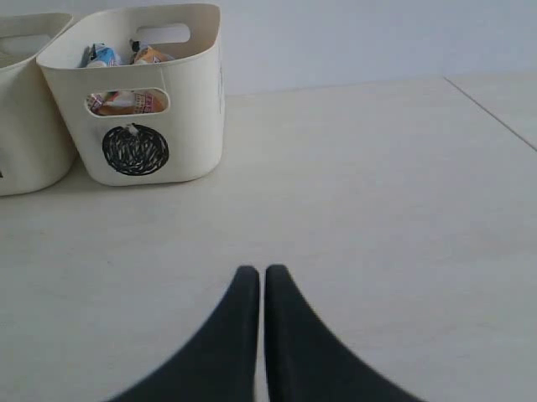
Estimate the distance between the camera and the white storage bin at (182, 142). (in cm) The white storage bin at (182, 142) sits about 43.6 centimetres away.
